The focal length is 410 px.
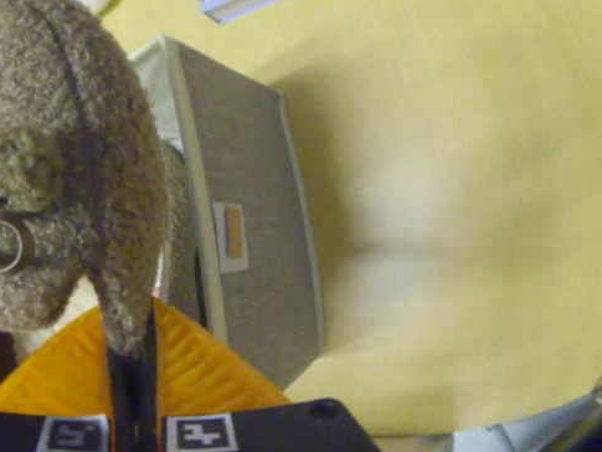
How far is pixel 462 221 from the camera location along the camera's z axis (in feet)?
1.015

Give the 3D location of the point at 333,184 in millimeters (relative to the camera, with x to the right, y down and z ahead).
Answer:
(28, -39, 347)

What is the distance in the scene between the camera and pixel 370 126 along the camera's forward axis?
1.091 feet

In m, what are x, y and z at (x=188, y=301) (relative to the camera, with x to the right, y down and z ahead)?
(-0.050, 0.041, 0.183)

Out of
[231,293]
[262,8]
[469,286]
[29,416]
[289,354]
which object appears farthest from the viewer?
[262,8]

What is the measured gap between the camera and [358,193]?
13.37 inches

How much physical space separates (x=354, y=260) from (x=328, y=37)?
8.78 inches

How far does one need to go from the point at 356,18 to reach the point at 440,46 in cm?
8.5

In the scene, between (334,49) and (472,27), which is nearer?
(472,27)

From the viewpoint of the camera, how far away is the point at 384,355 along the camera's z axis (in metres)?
0.332

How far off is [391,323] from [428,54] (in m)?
0.250

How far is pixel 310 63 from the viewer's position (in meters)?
0.347

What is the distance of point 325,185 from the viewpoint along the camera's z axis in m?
0.350

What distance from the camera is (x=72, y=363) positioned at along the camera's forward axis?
0.314ft

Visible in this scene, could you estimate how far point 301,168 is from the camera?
35.7 cm

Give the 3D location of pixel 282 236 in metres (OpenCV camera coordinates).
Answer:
(-0.013, 0.008, 0.288)

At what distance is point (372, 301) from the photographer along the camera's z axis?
336 mm

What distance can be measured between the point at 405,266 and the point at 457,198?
0.072m

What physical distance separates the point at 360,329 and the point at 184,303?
201 millimetres

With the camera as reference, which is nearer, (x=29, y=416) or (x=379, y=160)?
(x=29, y=416)

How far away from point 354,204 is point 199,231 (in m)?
0.179

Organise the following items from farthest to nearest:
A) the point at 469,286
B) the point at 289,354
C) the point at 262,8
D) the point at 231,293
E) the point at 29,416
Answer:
the point at 262,8 → the point at 469,286 → the point at 289,354 → the point at 231,293 → the point at 29,416

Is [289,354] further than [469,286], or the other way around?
[469,286]
